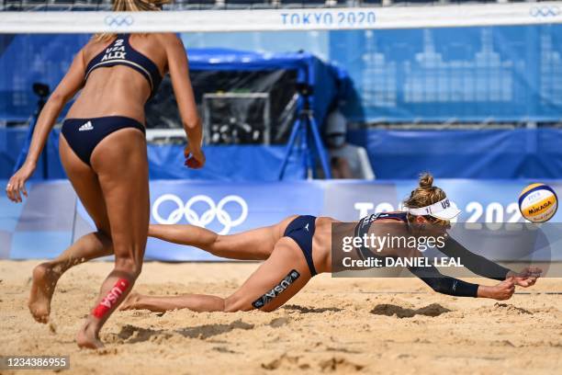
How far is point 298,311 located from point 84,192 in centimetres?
287

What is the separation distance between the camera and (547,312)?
10.5 metres

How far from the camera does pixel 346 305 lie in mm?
11062

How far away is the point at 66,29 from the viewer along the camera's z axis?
1073cm

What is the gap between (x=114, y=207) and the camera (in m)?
7.71

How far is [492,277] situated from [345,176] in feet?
34.5

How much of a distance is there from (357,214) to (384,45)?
546 centimetres

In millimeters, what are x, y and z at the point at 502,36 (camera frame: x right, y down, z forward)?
(2709, -1846, 20828)

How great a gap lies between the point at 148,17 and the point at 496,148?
11824mm

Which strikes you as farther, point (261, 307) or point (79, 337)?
point (261, 307)

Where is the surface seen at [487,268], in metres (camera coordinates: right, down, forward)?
(1.27, 0.50, 10.52)

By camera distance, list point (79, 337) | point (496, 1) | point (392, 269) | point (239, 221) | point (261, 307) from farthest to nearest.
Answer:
point (496, 1)
point (239, 221)
point (392, 269)
point (261, 307)
point (79, 337)

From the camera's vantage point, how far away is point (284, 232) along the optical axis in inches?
421

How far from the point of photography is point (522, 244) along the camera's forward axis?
15516 millimetres

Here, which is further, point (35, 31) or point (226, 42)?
point (226, 42)

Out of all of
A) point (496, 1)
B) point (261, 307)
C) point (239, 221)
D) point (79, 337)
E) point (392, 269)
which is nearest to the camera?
point (79, 337)

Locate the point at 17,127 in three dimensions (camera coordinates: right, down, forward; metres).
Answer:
(-3.23, -0.74, 20.92)

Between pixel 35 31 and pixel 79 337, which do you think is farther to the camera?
pixel 35 31

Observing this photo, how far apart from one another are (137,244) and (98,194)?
1.07 ft

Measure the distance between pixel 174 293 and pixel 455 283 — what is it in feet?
10.1

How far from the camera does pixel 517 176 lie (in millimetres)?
20906

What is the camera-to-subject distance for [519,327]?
9352 millimetres

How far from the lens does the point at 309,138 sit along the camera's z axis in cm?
2061
